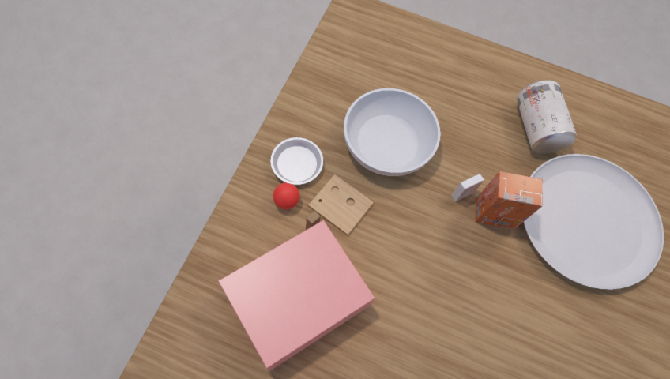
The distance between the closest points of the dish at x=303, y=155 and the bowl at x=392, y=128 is 4.5 centimetres.
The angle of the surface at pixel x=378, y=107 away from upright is 44°.
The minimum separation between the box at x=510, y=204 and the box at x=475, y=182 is 0.9 centimetres.
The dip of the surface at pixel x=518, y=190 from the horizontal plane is 0°.
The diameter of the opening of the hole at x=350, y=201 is 1.4 centimetres.
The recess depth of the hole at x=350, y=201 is 0.6 centimetres.
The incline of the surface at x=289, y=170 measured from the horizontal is 0°.
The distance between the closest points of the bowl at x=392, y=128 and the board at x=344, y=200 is 3.9 centimetres.
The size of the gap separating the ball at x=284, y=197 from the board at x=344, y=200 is 1.7 centimetres.
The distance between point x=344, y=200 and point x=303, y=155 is 10.9 centimetres.
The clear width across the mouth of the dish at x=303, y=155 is 8.0 centimetres.
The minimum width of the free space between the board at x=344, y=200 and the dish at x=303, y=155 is 2.0 centimetres.
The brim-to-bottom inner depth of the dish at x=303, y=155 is 1.2 centimetres.
